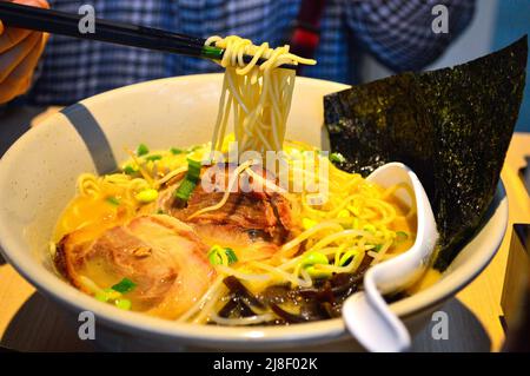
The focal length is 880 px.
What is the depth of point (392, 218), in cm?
48.3
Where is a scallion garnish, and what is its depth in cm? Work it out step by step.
Position in the image: (189, 182)
Edge pixels: (179, 205), (197, 160)
Size in pixels = sqrt((197 - 179)**2 + (205 - 160)**2) = 48 px
Physical size ~ 2.6 cm
Depth = focal length * physical size / size in pixels = 880 * 2.6 / 48 = 47.7 cm
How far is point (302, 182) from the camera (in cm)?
50.7
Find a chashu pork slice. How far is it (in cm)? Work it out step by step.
Position in the image: (141, 263)
Edge pixels: (57, 251), (214, 274)
Size in pixels = sqrt((214 - 57)**2 + (274 - 251)**2) = 159 px
Physical size ~ 7.8 cm
Depth = focal length * physical size / size in pixels = 880 * 7.8 / 159 = 43.2 cm
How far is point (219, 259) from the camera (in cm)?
43.4
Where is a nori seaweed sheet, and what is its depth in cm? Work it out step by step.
Position in the image: (437, 134)
Edge pixels: (331, 142), (512, 127)
Size in pixels = sqrt((512 - 331)**2 + (142 - 127)**2) = 182 px
Physical size ~ 9.6 cm
Depth = focal length * physical size / size in pixels = 880 * 9.6 / 182 = 46.4 cm
